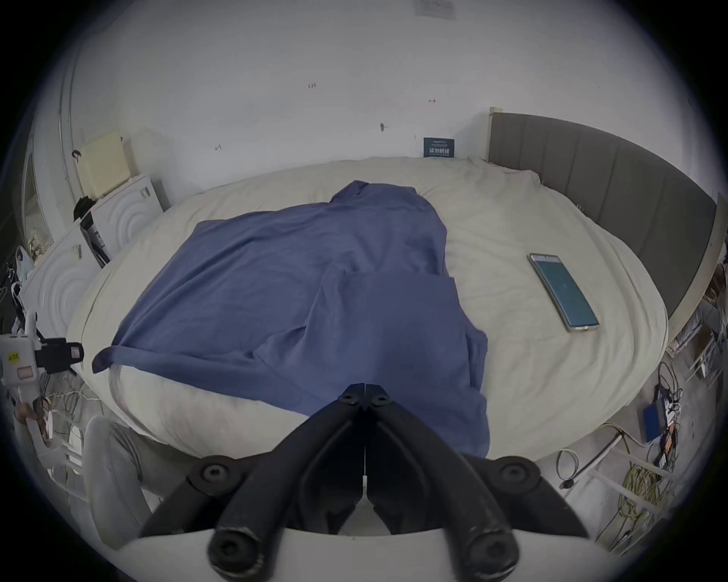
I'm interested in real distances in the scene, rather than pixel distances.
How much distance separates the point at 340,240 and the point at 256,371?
0.813 ft

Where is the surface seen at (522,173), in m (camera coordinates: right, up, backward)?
(0.576, 0.430, -0.567)

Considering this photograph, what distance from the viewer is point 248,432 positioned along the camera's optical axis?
160 mm

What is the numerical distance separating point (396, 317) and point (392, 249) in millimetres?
133

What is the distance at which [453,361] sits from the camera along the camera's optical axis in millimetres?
187

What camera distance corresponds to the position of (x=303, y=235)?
388 millimetres

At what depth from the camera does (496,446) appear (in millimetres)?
138

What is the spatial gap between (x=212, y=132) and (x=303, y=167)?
2.286 feet

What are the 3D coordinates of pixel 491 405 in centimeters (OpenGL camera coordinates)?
(12.1, -10.8, -16.2)

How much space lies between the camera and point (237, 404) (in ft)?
0.588

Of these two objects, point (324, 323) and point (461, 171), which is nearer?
point (324, 323)

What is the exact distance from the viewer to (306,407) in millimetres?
175

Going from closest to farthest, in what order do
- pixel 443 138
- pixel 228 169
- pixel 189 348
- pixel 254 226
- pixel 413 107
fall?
pixel 189 348 < pixel 254 226 < pixel 413 107 < pixel 443 138 < pixel 228 169

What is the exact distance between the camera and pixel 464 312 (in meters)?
0.240

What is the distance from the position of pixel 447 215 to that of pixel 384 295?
27.5cm

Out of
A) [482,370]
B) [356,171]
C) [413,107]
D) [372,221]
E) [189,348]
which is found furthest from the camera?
[413,107]

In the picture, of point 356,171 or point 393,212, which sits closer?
point 393,212

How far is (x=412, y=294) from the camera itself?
243 mm

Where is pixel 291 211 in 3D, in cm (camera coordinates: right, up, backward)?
(-16.9, 18.7, -46.4)

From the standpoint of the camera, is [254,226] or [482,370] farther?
[254,226]

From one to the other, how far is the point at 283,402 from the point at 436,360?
0.495ft

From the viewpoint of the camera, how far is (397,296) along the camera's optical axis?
0.241 metres

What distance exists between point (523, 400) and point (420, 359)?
11.9 centimetres
